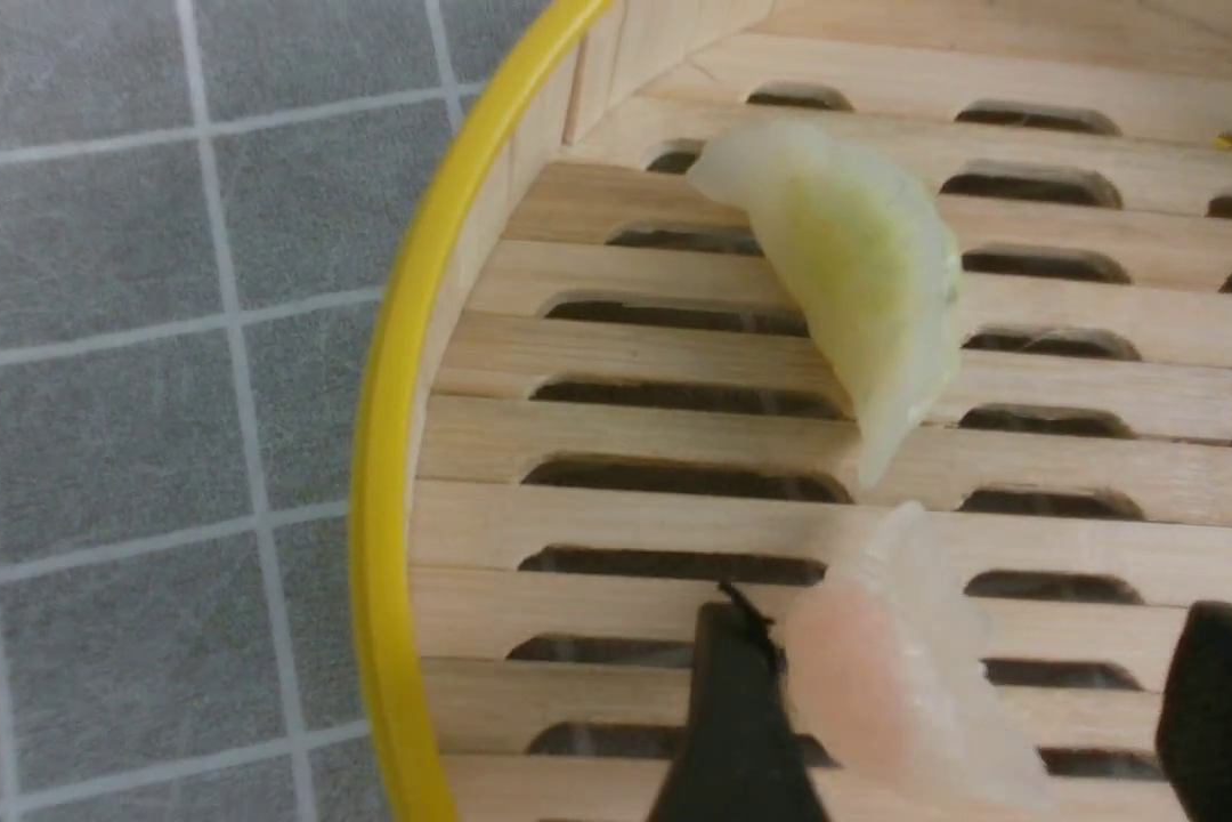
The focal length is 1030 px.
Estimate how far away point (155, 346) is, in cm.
19.5
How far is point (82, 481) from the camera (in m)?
0.19
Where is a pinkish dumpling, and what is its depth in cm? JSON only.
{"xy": [888, 675], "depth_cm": 14.9}
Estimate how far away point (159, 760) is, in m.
0.18
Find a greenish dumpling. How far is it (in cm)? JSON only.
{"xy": [851, 287], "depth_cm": 16.1}
